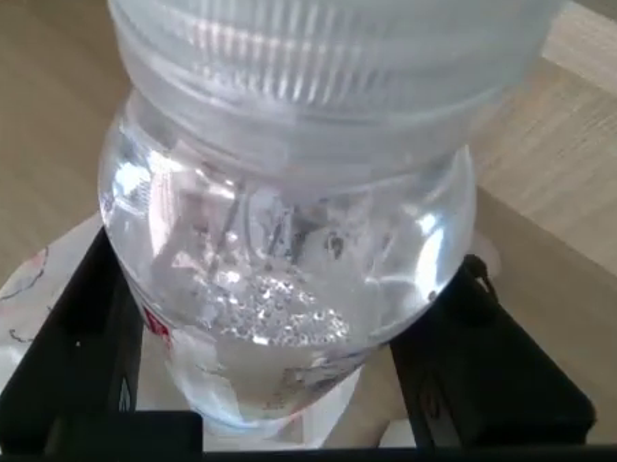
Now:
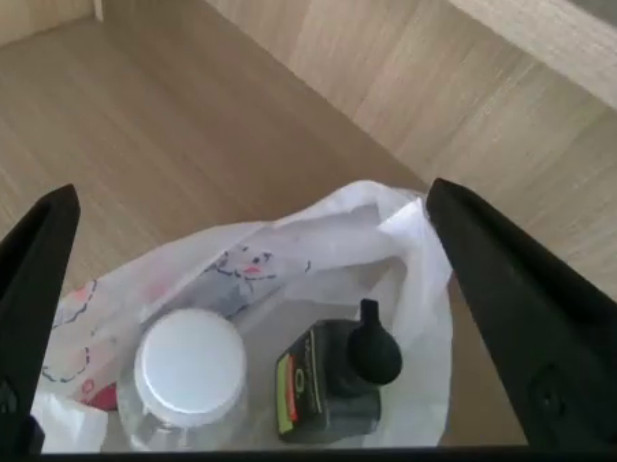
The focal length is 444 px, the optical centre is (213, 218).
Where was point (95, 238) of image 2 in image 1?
[48, 210]
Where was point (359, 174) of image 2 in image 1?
hidden
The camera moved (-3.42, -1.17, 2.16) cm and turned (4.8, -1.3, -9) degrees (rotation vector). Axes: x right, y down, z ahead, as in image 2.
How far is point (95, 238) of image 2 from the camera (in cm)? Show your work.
Match in image 1: (48, 210)
Lens distortion: small
With the camera's turn undone = (48, 210) rotated by (-4.8, 1.3, 9) degrees = (60, 222)
Parallax in x = 60 - 95 = -35 px
Pixels from centre = 60 - 213 = -153 px
Depth = (focal length × move right - pixels from centre × move ahead) / parallax = (444 × (-3.42) - (-153) × 2.16) / (-35) = (-1518.48 - (-330.48)) / (-35) = -1188 / (-35) = 33.9 cm
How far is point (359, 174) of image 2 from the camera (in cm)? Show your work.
Match in image 1: hidden, so can't triangulate
Estimated depth ≈ 40.9 cm
